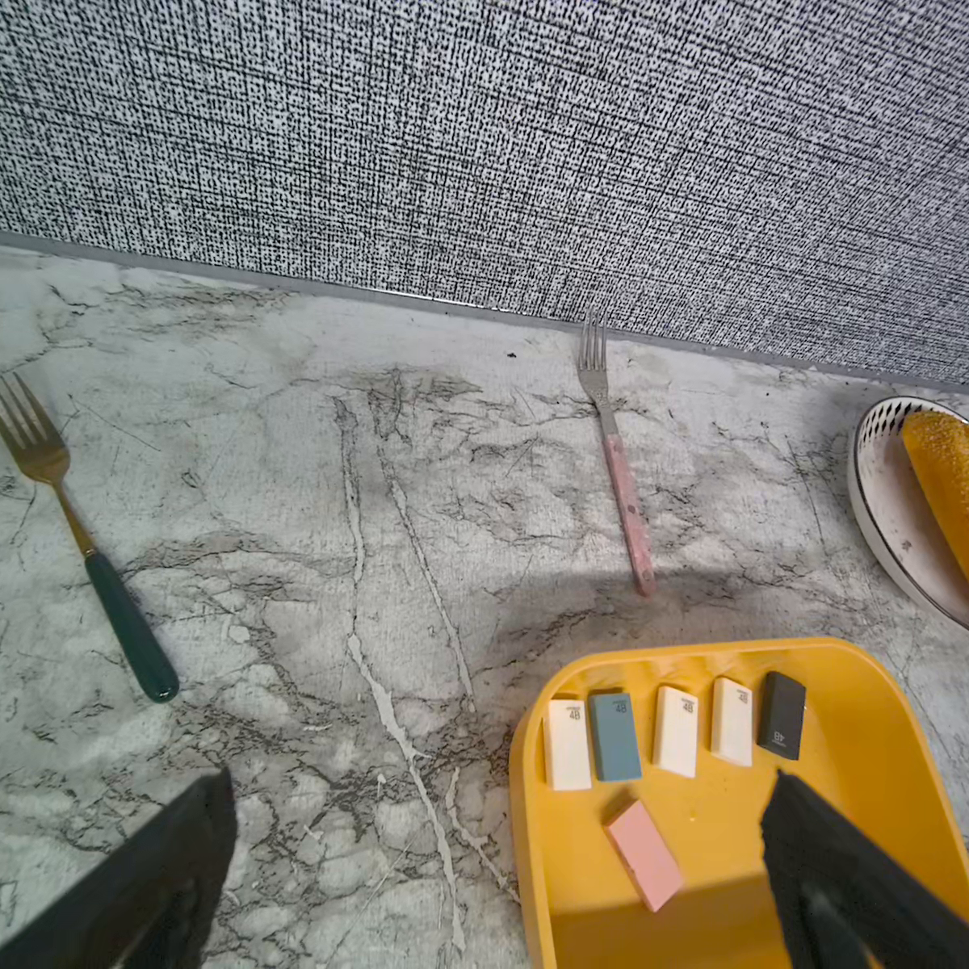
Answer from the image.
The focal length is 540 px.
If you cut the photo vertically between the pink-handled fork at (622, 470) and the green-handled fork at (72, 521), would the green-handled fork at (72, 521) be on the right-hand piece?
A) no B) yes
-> A)
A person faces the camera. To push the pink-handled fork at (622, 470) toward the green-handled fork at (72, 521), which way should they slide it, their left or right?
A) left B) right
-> B)
